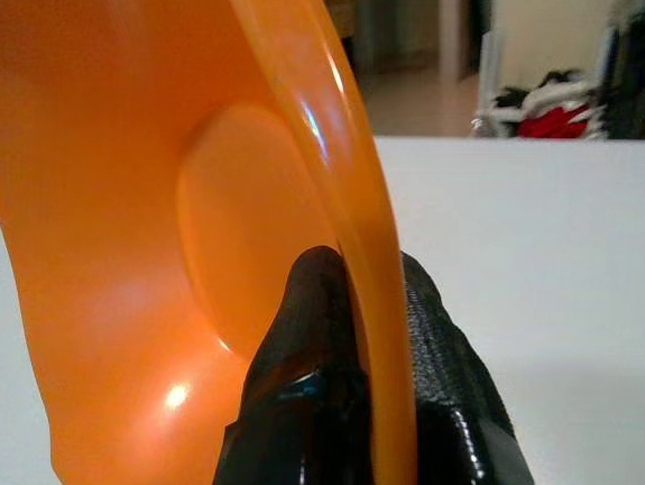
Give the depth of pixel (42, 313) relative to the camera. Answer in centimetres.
16.7cm

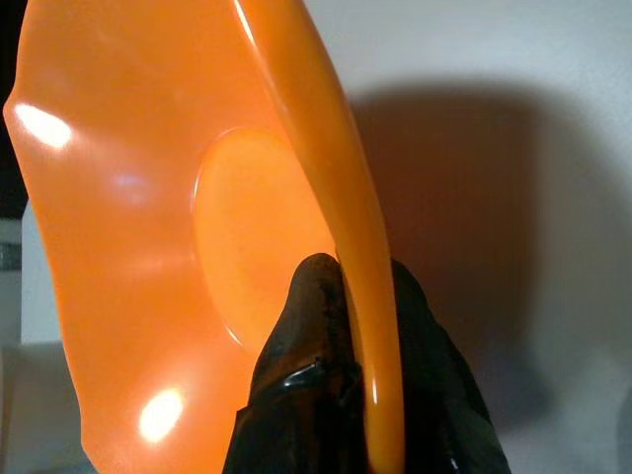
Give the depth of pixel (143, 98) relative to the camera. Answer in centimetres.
13.9cm

